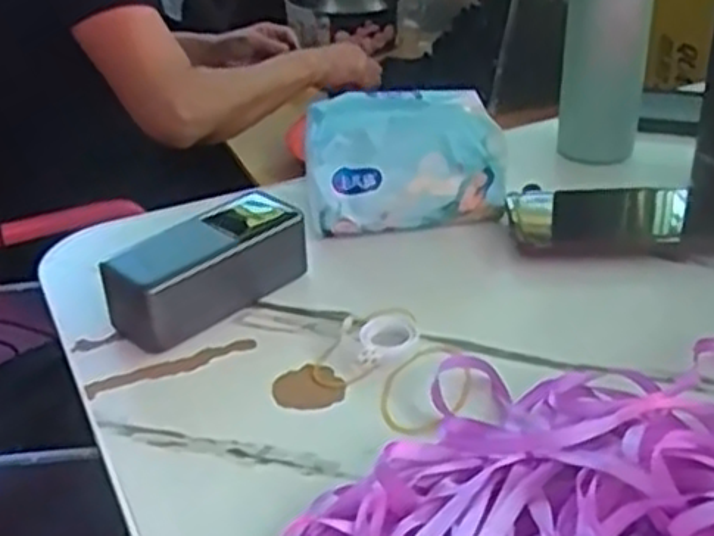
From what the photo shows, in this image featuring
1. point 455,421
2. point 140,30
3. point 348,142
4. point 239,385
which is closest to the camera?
point 455,421

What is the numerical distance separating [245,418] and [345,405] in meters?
0.057

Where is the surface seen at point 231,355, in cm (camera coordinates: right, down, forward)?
(-7.7, 5.4, 57.1)

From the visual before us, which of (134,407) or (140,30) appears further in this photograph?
(140,30)

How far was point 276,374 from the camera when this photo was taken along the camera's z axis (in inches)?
21.77

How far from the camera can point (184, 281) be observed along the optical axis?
56.7 centimetres

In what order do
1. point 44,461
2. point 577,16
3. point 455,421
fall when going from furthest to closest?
point 44,461, point 577,16, point 455,421

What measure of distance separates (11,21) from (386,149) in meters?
1.041

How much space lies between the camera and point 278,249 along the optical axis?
0.614m

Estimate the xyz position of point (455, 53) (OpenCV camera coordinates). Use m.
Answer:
(0.154, -0.334, 1.430)

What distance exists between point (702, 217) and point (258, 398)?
15.41 inches

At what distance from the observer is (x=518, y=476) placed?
444 millimetres

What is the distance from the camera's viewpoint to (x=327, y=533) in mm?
434

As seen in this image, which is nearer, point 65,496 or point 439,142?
point 439,142

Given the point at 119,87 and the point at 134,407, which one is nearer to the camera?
the point at 134,407

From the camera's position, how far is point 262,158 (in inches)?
47.96

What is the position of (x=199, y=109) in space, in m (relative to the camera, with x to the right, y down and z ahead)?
(-0.188, -0.189, 1.114)

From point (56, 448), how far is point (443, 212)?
1.338ft

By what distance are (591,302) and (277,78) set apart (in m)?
0.648

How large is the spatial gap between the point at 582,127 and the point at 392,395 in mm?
358

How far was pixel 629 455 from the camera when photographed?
426 mm

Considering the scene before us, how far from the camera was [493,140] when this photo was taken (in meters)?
0.683

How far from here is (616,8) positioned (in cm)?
72.4
